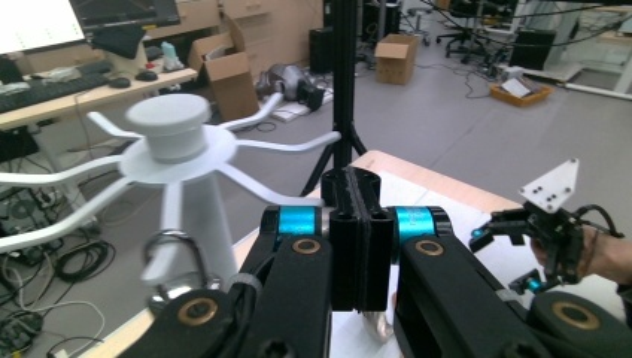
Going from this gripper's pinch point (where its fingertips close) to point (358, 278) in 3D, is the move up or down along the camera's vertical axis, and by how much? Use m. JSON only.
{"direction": "down", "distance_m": 0.019}

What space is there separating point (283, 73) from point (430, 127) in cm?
122.6

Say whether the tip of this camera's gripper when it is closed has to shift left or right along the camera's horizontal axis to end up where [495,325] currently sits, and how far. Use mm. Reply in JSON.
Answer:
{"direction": "right", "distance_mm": 19}

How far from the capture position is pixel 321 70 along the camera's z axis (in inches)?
132.10

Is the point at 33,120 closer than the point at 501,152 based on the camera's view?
Yes

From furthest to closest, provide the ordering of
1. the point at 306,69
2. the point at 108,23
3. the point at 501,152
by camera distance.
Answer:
the point at 306,69 > the point at 501,152 > the point at 108,23

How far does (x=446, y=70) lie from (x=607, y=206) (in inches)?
85.19

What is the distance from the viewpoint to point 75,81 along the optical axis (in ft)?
4.67

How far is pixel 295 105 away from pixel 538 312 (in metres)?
2.66

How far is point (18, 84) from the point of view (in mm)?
1384

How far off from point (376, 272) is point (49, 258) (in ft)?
5.92

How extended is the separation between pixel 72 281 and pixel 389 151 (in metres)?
1.78

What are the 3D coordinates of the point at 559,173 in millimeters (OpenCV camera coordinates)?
(294, -6, 388)

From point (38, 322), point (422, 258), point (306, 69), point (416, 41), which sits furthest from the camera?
point (306, 69)

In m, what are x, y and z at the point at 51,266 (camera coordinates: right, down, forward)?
(-1.145, 0.379, 1.386)

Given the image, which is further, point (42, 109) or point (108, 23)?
point (108, 23)

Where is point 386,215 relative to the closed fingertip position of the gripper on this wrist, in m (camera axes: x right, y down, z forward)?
(0.008, 0.002, -0.031)

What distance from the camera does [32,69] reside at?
150.8cm

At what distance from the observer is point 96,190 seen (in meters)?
1.84

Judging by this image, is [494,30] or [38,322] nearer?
[38,322]

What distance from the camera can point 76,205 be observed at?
62.72 inches

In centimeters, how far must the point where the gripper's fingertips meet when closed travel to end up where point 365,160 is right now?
78.6

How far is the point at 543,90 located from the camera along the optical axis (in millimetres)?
2665

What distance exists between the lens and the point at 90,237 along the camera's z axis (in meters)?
1.52

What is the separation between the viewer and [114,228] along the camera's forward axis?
159.0cm

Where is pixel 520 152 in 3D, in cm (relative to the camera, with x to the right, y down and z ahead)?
(129.1, -16.1, 203.0)
